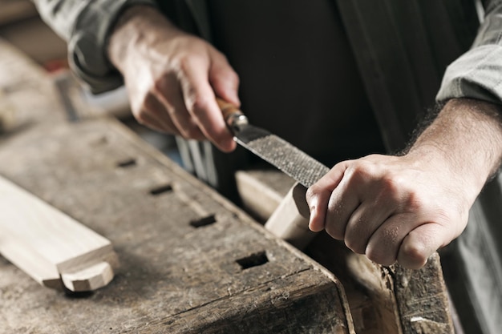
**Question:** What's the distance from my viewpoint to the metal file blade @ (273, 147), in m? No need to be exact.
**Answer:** 0.83 m

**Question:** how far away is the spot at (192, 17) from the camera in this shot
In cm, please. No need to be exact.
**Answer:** 102 cm

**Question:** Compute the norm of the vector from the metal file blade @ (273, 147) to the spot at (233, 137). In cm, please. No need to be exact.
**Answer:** 7 cm

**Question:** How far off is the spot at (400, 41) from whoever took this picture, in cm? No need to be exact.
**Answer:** 94 cm

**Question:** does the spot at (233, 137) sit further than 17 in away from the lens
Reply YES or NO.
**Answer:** YES

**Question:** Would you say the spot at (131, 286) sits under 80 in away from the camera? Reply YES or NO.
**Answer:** YES

